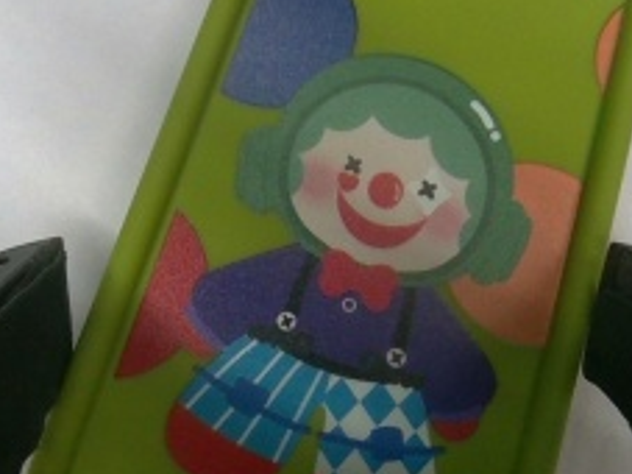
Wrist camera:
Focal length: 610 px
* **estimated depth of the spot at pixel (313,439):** 3.6in
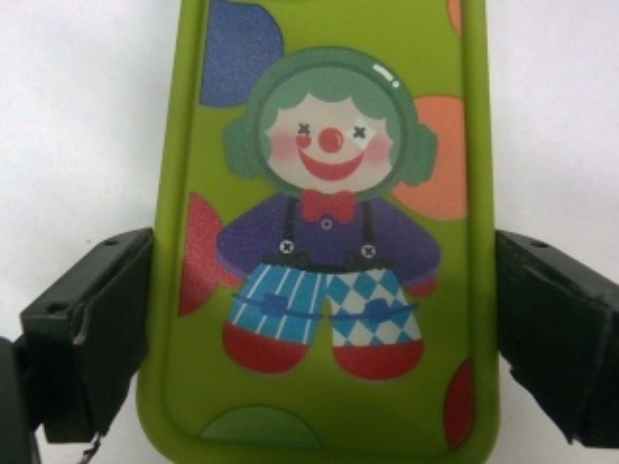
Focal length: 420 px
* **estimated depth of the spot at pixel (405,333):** 3.2in
